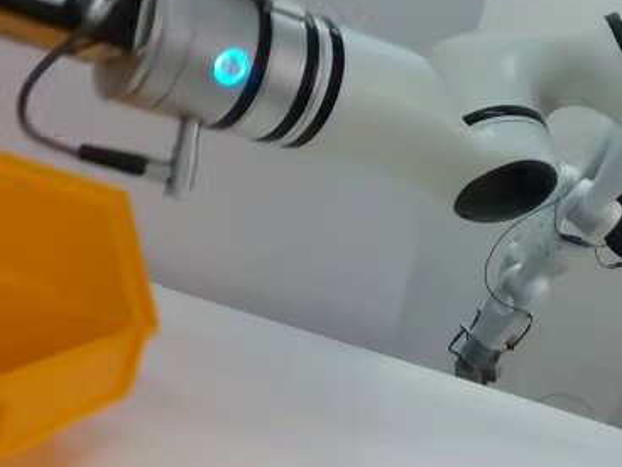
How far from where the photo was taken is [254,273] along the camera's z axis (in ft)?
2.837

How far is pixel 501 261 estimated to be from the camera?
2153 mm

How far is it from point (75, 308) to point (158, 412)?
0.089 metres

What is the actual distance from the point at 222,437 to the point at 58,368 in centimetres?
14.7

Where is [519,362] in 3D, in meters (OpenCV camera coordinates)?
(0.463, 0.287, 2.288)

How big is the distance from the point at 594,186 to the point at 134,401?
4.690 feet

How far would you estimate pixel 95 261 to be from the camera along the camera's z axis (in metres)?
0.525

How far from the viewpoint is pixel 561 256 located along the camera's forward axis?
189.2 cm

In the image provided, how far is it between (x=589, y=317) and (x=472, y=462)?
1690 millimetres

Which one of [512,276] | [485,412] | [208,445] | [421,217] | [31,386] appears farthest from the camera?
[512,276]

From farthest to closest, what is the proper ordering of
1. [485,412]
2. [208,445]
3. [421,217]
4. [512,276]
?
1. [512,276]
2. [421,217]
3. [485,412]
4. [208,445]

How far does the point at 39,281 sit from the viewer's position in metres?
0.534

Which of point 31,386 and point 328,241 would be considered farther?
point 328,241

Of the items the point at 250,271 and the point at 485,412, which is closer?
the point at 485,412

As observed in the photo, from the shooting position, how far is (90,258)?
20.69 inches

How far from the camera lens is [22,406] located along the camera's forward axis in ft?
1.406

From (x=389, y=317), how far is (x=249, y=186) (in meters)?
0.159

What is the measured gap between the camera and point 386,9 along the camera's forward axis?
82.1 cm

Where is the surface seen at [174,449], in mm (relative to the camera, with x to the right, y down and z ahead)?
(-69, 110, 541)

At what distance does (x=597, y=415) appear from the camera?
2271 mm

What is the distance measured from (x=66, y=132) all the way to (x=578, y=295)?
159.4cm

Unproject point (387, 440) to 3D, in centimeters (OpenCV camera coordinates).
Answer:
(4.6, 12.4, 62.7)

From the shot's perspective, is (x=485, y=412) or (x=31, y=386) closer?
(x=31, y=386)
